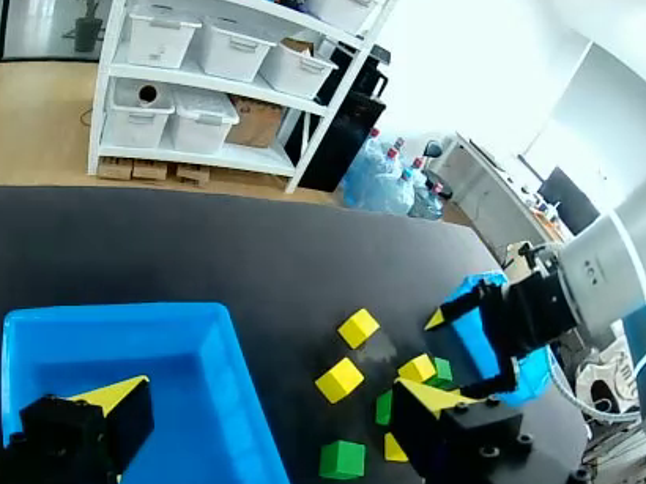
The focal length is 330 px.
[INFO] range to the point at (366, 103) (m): 1.76
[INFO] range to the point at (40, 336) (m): 0.16
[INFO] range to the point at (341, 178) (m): 2.14
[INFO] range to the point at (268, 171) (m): 1.76
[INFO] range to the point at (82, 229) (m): 0.29
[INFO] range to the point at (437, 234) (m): 0.74
